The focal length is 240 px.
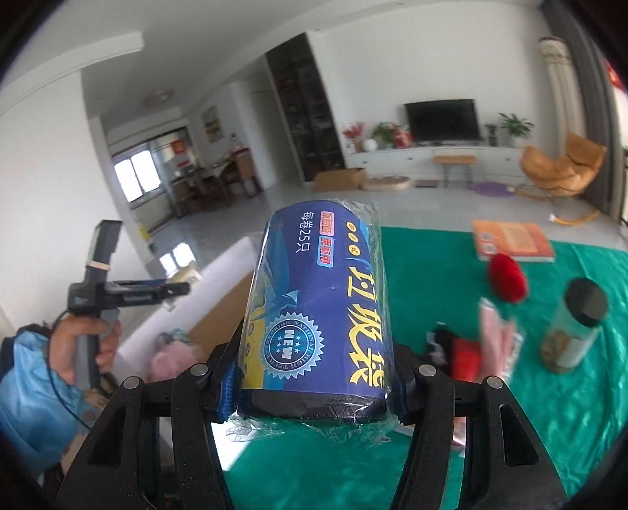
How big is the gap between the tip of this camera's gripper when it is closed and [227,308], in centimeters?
48.0

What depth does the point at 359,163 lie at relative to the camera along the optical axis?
290.2 cm

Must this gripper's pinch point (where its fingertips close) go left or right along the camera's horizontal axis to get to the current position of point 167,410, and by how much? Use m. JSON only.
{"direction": "left", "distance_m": 0.053}

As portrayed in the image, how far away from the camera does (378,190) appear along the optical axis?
2621mm

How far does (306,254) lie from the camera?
0.332ft

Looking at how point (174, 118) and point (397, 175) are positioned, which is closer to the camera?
point (397, 175)

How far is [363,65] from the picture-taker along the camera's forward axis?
7.336 feet

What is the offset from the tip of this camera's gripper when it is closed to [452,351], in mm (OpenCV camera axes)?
(177, 80, 124)

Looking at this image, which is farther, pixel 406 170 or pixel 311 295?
pixel 406 170

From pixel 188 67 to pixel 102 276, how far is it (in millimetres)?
4386

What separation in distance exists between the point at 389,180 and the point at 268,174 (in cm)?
247.6

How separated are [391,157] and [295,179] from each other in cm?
201.6

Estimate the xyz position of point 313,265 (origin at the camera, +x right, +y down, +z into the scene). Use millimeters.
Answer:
(1, 2, 98)

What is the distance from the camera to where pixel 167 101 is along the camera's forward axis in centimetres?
352.1

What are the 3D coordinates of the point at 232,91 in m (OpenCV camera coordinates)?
(-1.385, -2.979, 3.388)

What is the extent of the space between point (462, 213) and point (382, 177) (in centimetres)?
130.6

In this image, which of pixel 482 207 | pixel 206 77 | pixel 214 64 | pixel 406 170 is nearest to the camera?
pixel 482 207

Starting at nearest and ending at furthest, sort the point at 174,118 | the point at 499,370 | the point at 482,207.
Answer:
the point at 499,370, the point at 482,207, the point at 174,118

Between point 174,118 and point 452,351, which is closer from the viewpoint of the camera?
point 452,351

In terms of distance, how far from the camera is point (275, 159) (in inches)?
168.33

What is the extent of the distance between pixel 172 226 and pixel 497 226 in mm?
4839

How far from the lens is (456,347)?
0.251 metres

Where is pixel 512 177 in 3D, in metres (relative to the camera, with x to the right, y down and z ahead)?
(2.152, -0.881, 1.824)

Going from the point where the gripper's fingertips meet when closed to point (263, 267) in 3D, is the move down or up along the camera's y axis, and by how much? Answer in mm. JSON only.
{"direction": "up", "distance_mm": 33}

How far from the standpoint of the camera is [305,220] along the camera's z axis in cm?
11.3

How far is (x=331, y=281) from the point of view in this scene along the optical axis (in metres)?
0.094

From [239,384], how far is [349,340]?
1.73 inches
